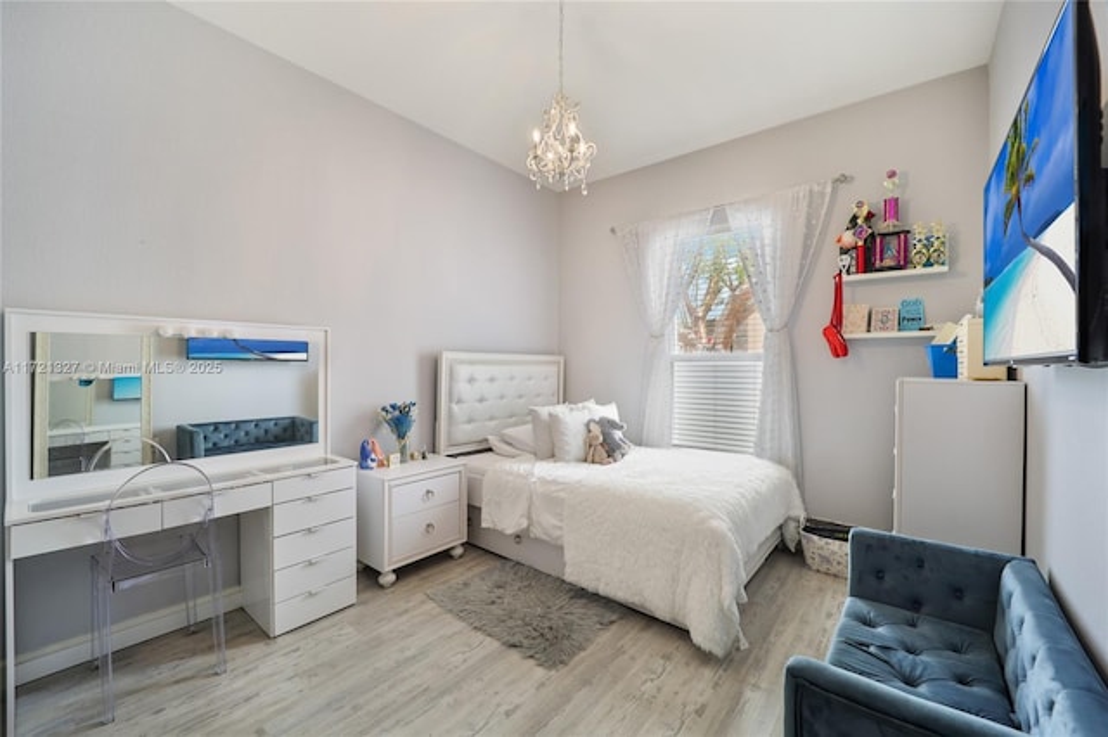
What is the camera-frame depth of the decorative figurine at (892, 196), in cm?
282.8
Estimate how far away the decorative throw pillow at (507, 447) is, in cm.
356.5
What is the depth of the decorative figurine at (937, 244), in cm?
269.7
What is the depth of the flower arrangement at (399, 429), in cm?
307.0
